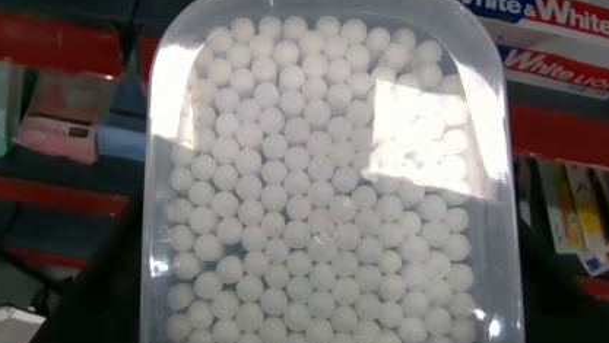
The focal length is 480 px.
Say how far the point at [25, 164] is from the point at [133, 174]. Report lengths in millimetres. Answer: 158 millimetres
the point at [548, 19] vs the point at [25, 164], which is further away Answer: the point at [25, 164]
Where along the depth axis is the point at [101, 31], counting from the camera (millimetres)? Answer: 328 millimetres
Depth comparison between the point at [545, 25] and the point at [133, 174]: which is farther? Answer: the point at [133, 174]
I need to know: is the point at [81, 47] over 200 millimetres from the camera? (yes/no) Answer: yes
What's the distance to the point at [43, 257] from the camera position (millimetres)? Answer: 1028 millimetres
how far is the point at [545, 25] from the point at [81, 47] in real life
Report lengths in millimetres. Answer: 313 millimetres
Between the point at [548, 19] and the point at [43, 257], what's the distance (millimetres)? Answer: 1072 millimetres
